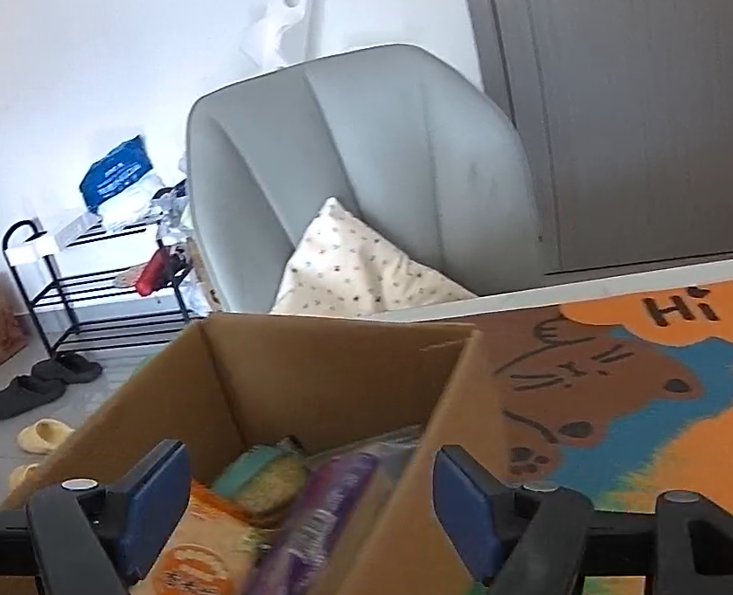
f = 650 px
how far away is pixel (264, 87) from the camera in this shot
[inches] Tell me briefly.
Measured from the camera, pixel (264, 87) is 33.4 inches away.
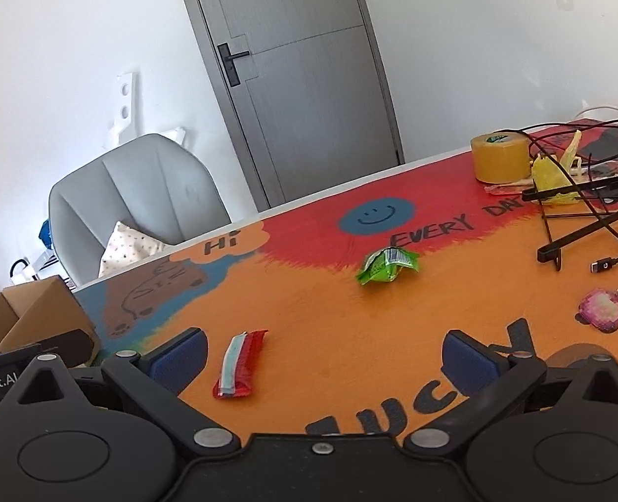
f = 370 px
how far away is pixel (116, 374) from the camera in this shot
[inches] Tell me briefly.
Measured from the camera, pixel (116, 374) is 3.0 inches away.
